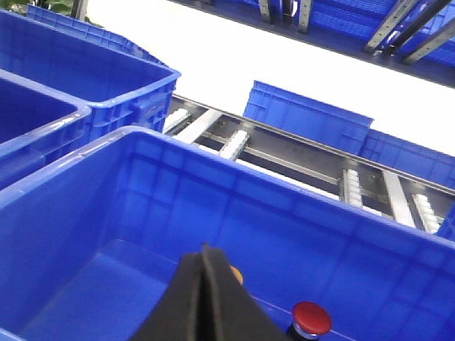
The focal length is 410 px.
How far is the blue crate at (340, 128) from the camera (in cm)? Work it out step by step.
Physical size: about 42.3 cm
Opposite edges: (249, 98), (365, 137)
Size in the image = sqrt((365 - 249)^2 + (137 - 98)^2) = 122 px
Depth = focal length * physical size / size in the image = 410 * 42.3 / 122 = 142.2 cm
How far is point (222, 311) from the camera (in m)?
0.081
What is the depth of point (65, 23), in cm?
156.3
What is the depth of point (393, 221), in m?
0.445
